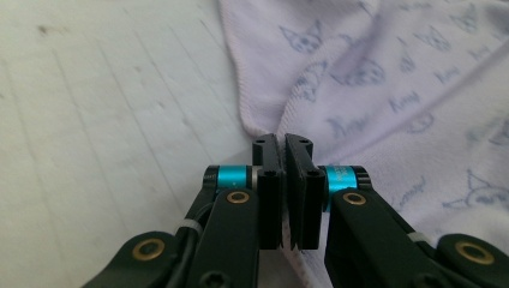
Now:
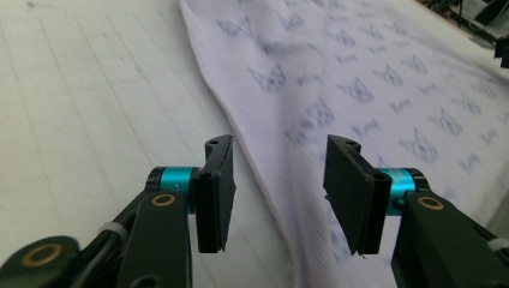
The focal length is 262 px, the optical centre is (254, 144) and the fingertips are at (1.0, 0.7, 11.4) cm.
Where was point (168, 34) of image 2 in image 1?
[217, 57]
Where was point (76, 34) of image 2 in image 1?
[101, 70]
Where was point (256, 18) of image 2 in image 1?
[329, 21]
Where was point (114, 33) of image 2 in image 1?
[150, 64]
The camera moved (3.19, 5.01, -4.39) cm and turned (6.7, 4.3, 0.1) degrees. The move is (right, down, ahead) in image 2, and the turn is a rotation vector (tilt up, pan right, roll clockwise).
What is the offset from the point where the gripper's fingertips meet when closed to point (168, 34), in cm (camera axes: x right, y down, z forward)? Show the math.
In image 1: (217, 57)
Lens distortion: small
Without the rotation = (217, 57) rotated by (-6.7, -4.3, -0.1) degrees = (198, 89)
Disparity in y = 89 - 34 = 55 px
Pixels from centre = 89 - 144 = -55 px
Depth = (focal length × move down - pixels from centre × move ahead) / disparity = (262 × 5.01 - (-55) × (-4.39)) / 55 = (1312.62 - 241.45) / 55 = 1071.17 / 55 = 19.5 cm
Right of the camera ≈ -6.5 cm
Down from the camera ≈ -8.3 cm
From the fingertips = (right, down, depth) - fingertips = (-6.5, -8.3, 19.5) - (1.0, 0.7, 11.4) = (-7.5, -9.0, 8.1) cm
Would closing now pinch that exact spot? no
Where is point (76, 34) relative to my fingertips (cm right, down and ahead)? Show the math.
In image 1: (101, 70)
Lens distortion: small
Without the rotation = (101, 70) rotated by (-6.7, -4.3, -0.1) degrees = (78, 100)
Disparity in y = 100 - 34 = 66 px
Pixels from centre = 100 - 144 = -44 px
Depth = (focal length × move down - pixels from centre × move ahead) / disparity = (262 × 5.01 - (-44) × (-4.39)) / 66 = (1312.62 - 193.16) / 66 = 1119.46 / 66 = 17.0 cm
Right of the camera ≈ -11.8 cm
Down from the camera ≈ -7.2 cm
From the fingertips = (right, down, depth) - fingertips = (-11.8, -7.2, 17.0) - (1.0, 0.7, 11.4) = (-12.8, -7.9, 5.6) cm
Would closing now pinch that exact spot? no
